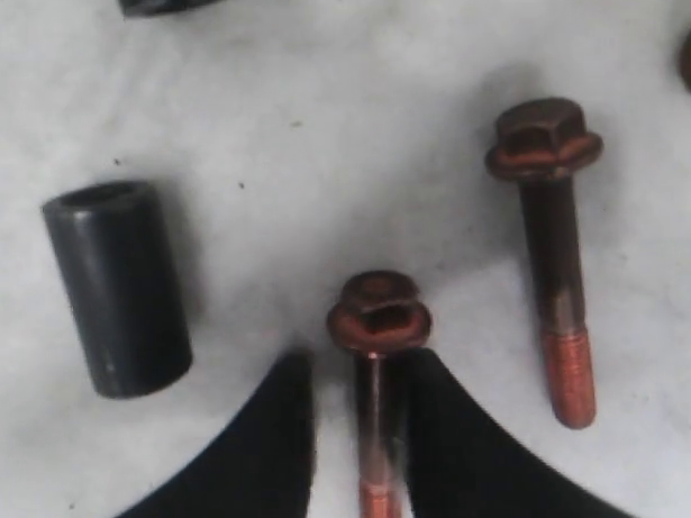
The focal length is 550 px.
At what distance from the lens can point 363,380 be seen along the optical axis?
0.11 metres

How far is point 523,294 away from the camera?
11.6cm

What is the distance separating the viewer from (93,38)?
8.5cm

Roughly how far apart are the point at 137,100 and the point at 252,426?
0.06 m

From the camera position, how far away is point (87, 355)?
93 mm

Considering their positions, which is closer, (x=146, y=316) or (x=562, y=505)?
(x=562, y=505)

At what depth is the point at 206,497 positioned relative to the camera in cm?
6.9

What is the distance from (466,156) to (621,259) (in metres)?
0.04

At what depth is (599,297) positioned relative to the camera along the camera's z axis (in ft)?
0.39

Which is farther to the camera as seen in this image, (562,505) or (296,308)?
(296,308)

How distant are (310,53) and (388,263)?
0.04 m

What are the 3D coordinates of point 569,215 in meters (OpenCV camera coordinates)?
(0.040, -0.008, 0.100)

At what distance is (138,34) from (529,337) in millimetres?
95

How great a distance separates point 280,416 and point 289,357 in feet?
0.07

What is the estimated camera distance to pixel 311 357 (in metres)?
0.11

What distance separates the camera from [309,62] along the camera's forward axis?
92 millimetres

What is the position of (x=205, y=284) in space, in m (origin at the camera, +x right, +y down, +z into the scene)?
(-0.026, 0.005, 0.103)

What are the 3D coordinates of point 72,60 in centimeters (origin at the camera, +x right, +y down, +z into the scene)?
(-4.2, -3.1, 8.6)

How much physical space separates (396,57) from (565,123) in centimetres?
3.0

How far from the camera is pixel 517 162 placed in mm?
93
